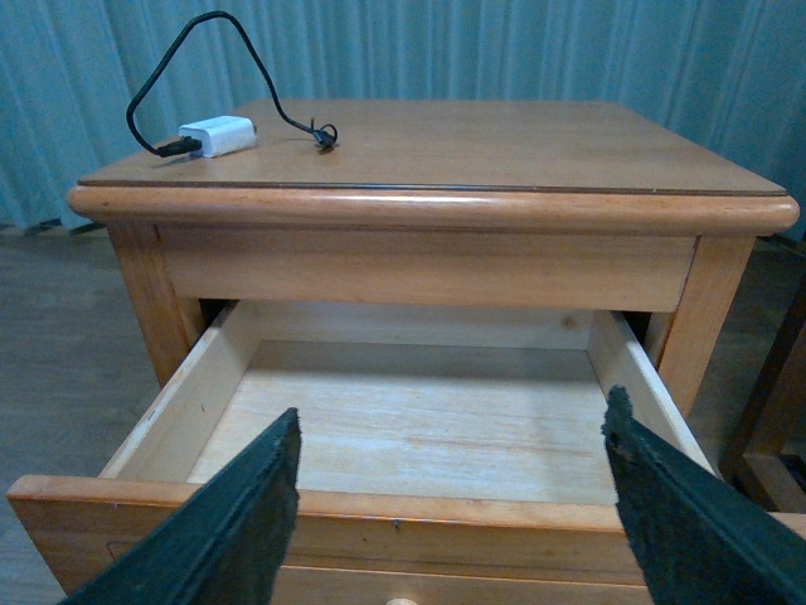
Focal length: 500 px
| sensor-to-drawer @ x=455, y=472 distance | 0.379 m |
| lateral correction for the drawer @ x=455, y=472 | Right: 0.030 m |
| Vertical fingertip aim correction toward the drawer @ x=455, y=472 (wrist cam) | Down |
